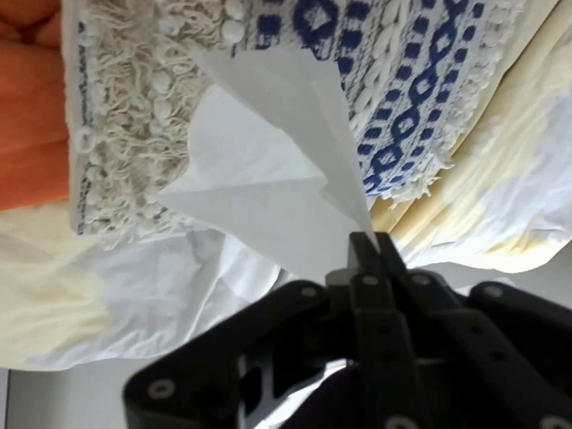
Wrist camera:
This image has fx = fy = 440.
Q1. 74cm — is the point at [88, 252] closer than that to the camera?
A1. Yes

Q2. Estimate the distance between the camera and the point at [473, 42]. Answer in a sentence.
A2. From the lens, the point at [473, 42] is about 44.9cm away.

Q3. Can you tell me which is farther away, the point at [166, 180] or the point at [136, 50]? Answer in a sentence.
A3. In terms of distance to the camera, between the point at [166, 180] and the point at [136, 50] the larger belongs to the point at [166, 180].

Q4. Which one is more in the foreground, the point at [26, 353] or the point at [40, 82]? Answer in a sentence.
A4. In the depth comparison of the point at [26, 353] and the point at [40, 82], the closer one is the point at [40, 82].

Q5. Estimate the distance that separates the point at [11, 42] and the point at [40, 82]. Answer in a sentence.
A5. The vector from the point at [11, 42] to the point at [40, 82] has a length of 3.4cm.

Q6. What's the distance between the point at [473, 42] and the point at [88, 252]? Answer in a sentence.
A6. The straight-line distance between the point at [473, 42] and the point at [88, 252] is 47.9cm.

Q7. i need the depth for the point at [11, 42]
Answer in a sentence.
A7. Relative to the camera, the point at [11, 42] sits at a depth of 33.0cm.

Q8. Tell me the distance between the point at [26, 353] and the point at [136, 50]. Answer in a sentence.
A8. The distance of the point at [26, 353] from the point at [136, 50] is about 44.6cm.

